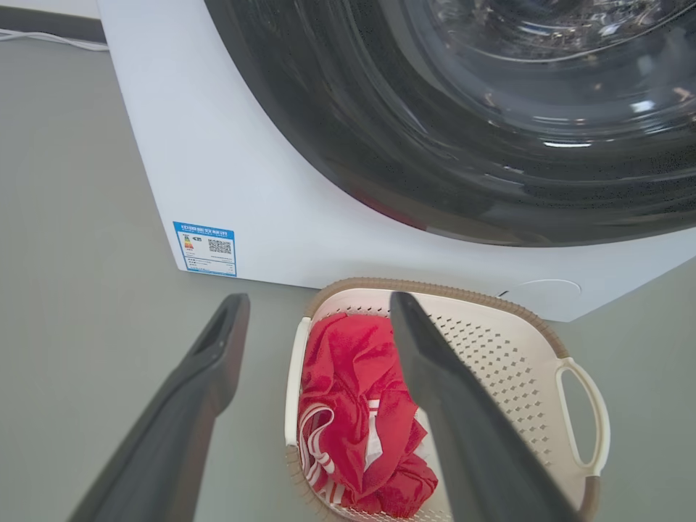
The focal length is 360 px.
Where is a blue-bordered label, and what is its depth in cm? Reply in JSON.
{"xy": [205, 241], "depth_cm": 44.4}
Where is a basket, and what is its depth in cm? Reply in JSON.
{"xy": [508, 346], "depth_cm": 43.7}
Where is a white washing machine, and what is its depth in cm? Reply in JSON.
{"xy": [515, 149], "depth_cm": 28.3}
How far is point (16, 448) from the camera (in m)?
0.385
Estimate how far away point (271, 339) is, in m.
0.491
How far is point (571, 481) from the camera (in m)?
0.334
